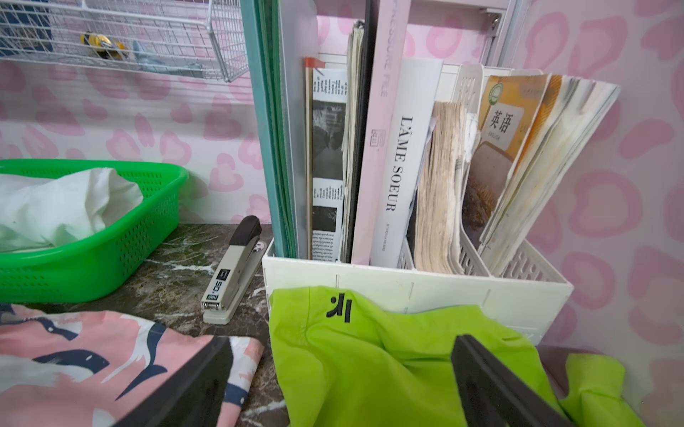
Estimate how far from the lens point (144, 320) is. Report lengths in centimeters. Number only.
28.1
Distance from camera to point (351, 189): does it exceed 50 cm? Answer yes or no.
no
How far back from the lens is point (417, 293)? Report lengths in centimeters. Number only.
26.3
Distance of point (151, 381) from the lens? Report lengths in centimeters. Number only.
23.4
